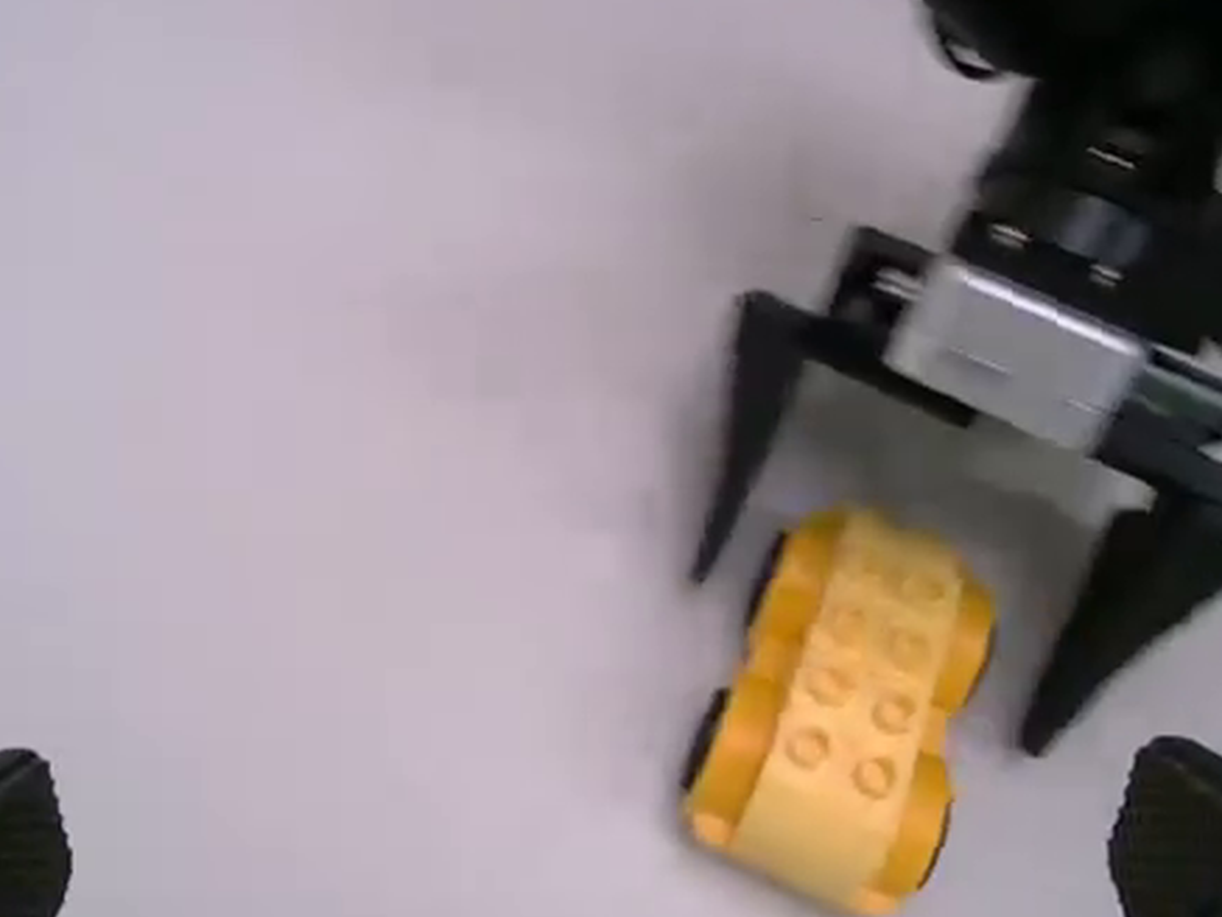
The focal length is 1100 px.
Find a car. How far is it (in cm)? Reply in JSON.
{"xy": [837, 694], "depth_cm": 25.4}
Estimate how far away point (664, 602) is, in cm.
30.5
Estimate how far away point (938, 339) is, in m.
0.214
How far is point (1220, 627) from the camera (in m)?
0.316
